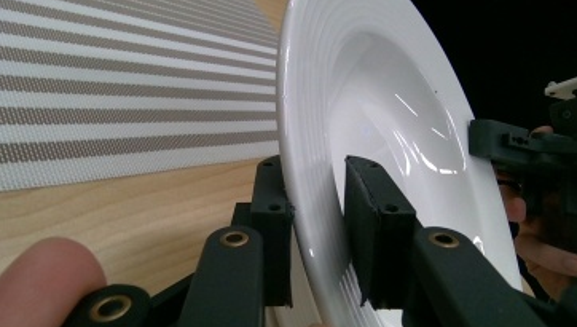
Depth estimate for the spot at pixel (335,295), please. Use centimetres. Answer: 8.0
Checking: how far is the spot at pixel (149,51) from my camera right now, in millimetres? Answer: 267
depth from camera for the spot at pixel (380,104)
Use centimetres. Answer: 19.4
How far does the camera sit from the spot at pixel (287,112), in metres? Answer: 0.090
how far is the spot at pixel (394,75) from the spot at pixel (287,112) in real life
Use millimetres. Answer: 126
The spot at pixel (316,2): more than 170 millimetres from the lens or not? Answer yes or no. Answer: no
